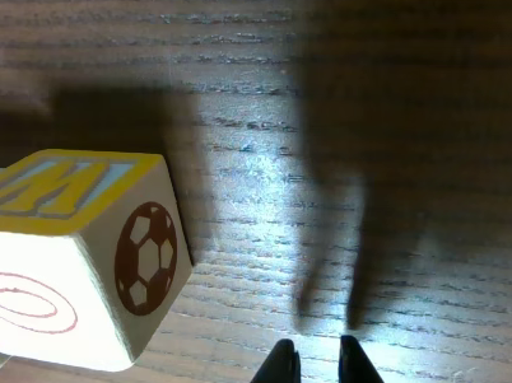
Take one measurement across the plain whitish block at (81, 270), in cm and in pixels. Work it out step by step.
True span ≈ 4.4 cm
Opposite edges: (21, 162), (132, 362)
Span in pixels = sqrt((132 - 21)^2 + (362 - 162)^2) = 229 px
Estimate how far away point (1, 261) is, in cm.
6.4
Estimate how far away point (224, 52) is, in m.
0.07
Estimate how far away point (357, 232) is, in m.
0.08
